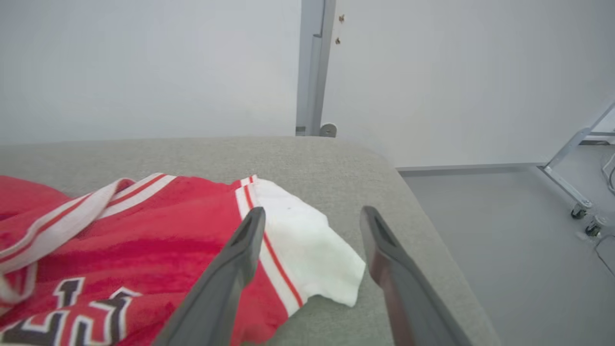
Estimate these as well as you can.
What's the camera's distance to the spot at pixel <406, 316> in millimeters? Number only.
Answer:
61
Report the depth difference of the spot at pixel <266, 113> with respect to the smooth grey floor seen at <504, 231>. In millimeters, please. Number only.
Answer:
-225
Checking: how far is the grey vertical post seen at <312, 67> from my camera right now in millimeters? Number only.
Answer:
473
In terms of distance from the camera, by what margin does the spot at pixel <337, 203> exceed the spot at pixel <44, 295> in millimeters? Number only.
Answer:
119
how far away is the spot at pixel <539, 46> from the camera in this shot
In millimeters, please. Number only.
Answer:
518
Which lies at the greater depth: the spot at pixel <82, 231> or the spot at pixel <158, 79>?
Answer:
spot at pixel <158, 79>
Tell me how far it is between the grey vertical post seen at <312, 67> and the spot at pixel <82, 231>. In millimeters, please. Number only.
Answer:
434
